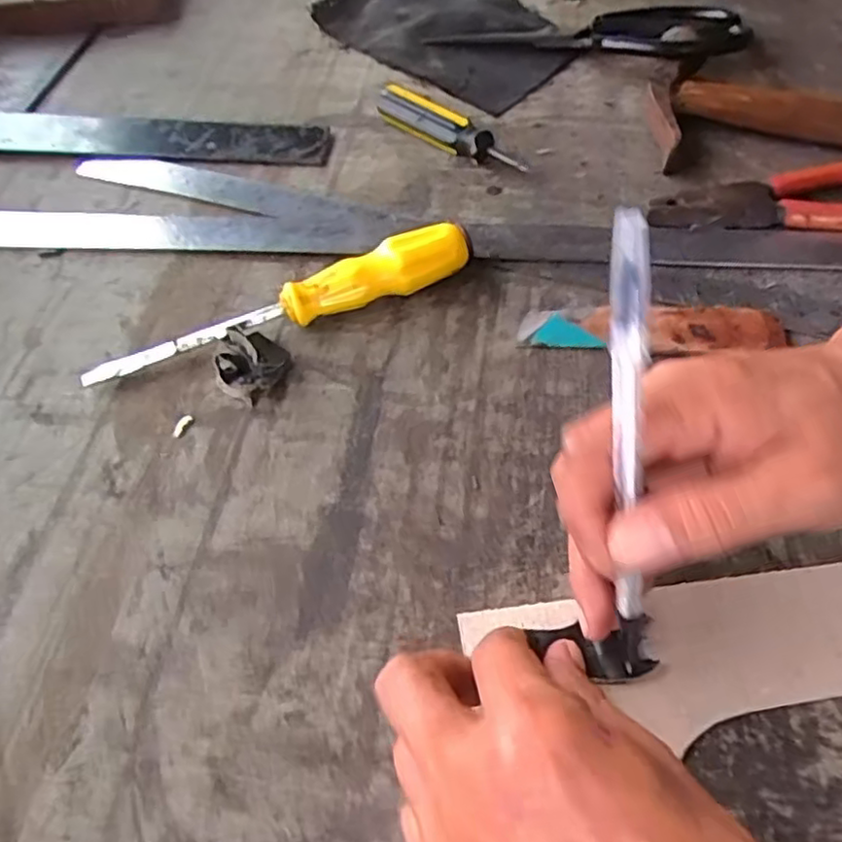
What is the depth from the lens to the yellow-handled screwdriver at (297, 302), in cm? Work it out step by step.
Edges: (84, 373), (469, 258)
Real size across the view ≈ 20.5 cm
Apparent size = sqrt((469 - 84)^2 + (373 - 258)^2) = 402 px
Focal length ≈ 670 px
Distance = focal length * real size / apparent size = 670 * 20.5 / 402 = 34.2 cm
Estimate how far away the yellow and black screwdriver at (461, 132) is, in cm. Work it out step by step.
Edges: (379, 96), (528, 169)
Real size across the view ≈ 10.4 cm
Apparent size = sqrt((528 - 379)^2 + (169 - 96)^2) = 166 px
Distance = focal length * real size / apparent size = 670 * 10.4 / 166 = 42.0 cm
